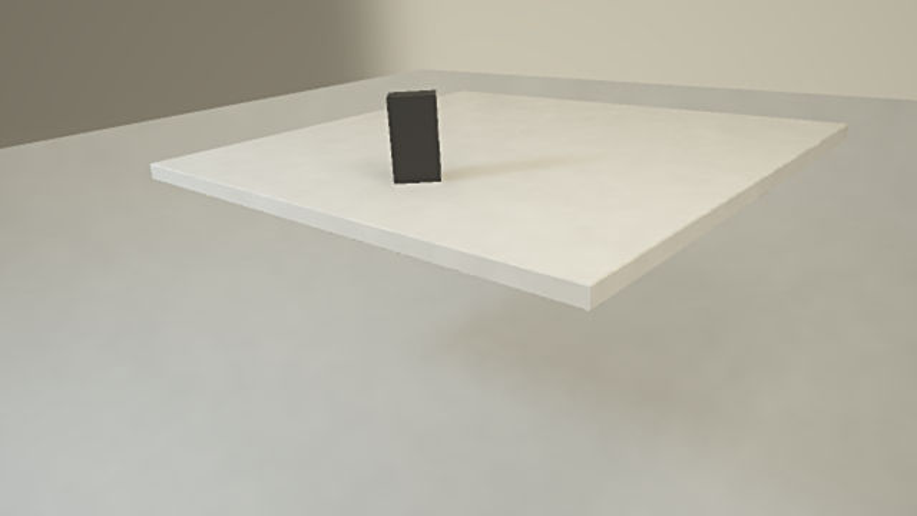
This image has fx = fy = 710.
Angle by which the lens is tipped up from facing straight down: 68°
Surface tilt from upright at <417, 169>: 0°
